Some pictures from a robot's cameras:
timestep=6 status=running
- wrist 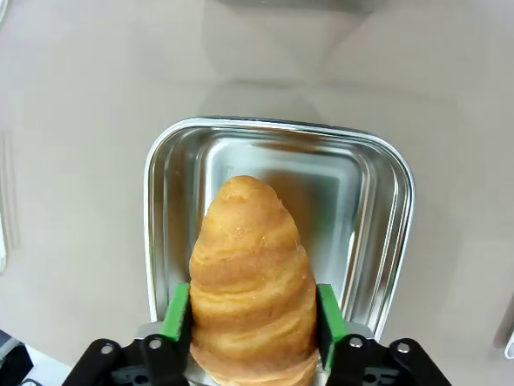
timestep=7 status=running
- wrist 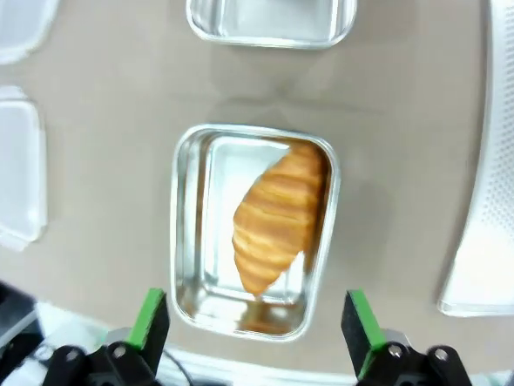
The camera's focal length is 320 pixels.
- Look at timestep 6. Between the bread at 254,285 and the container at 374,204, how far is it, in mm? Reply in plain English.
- The direct distance between the container at 374,204 and the bread at 254,285 works out to 99 millimetres.
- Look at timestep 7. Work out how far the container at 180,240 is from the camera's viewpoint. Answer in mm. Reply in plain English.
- Relative to the camera, the container at 180,240 sits at a depth of 268 millimetres.
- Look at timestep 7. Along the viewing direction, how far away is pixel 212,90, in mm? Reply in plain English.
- The picture puts pixel 212,90 at a depth of 276 millimetres.
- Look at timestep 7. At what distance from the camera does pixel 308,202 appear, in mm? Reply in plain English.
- The distance between the lens and pixel 308,202 is 251 millimetres.
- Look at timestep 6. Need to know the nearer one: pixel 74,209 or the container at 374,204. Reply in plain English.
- Comparing pixel 74,209 and the container at 374,204, the smaller distance from the camera belongs to the container at 374,204.
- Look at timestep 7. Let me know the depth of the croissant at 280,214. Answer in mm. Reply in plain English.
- The distance from the camera to the croissant at 280,214 comes out to 251 millimetres.
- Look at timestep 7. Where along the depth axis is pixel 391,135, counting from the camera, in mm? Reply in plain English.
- Relative to the camera, pixel 391,135 sits at a depth of 260 millimetres.
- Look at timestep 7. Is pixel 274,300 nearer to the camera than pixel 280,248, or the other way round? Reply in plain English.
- Between pixel 274,300 and pixel 280,248, the nearer to the camera turns out to be pixel 280,248.
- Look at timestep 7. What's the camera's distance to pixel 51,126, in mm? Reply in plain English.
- Seen from the camera, pixel 51,126 lies at a depth of 316 millimetres.
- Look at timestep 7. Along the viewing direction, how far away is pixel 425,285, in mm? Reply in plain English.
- The range from the camera to pixel 425,285 is 292 millimetres.
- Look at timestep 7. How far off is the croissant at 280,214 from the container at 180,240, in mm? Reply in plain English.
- The straight-line distance between the container at 180,240 and the croissant at 280,214 is 90 millimetres.
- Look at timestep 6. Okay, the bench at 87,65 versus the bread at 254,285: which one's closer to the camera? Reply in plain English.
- Between the bench at 87,65 and the bread at 254,285, the one closer to the camera is the bread.
